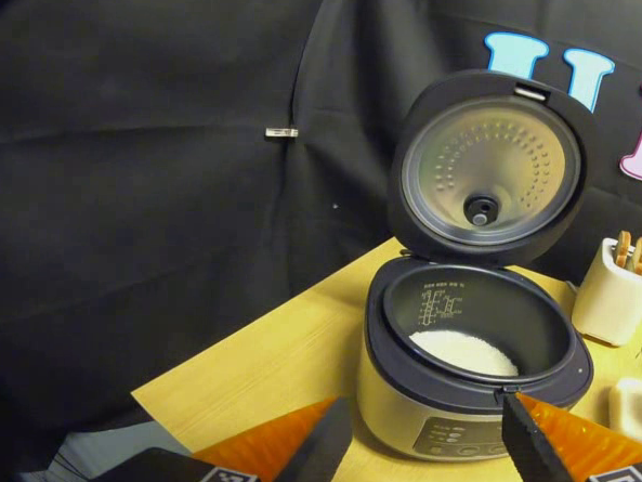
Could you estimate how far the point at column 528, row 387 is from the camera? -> That's 226 millimeters.
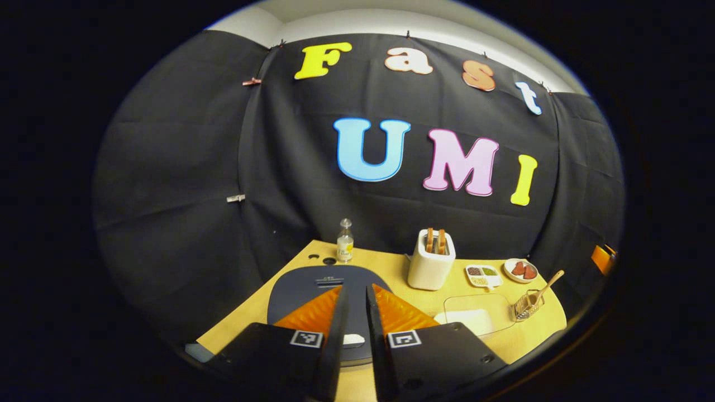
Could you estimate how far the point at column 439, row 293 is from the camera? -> That's 500 millimeters.
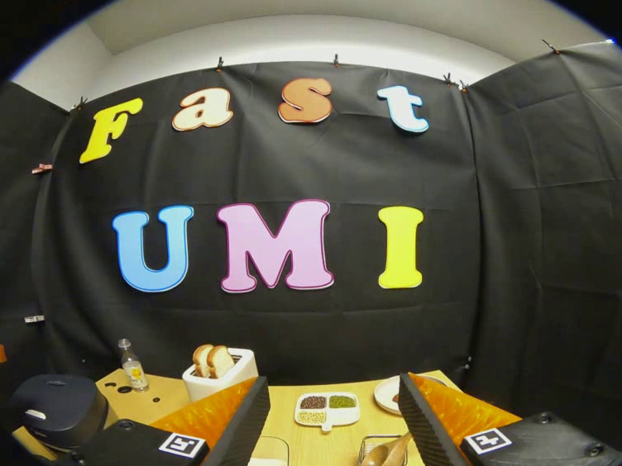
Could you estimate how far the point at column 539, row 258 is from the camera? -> That's 656 millimeters.
